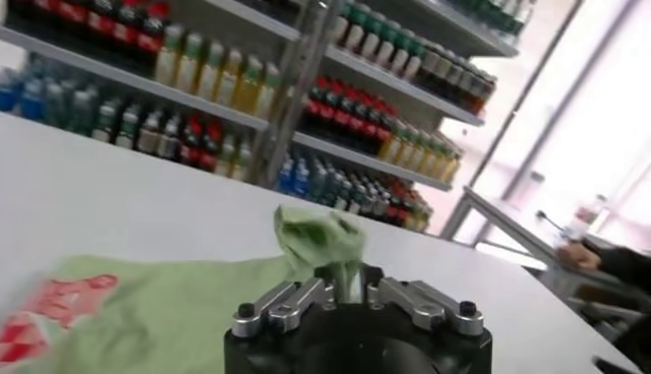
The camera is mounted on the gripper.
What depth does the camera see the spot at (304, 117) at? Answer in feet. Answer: 4.5 ft
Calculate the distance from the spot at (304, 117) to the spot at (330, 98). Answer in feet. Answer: 0.4 ft
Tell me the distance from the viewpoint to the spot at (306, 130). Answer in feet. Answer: 4.6 ft
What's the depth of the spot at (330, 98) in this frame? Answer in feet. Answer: 4.5 ft
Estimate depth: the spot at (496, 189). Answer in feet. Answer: 8.2 ft
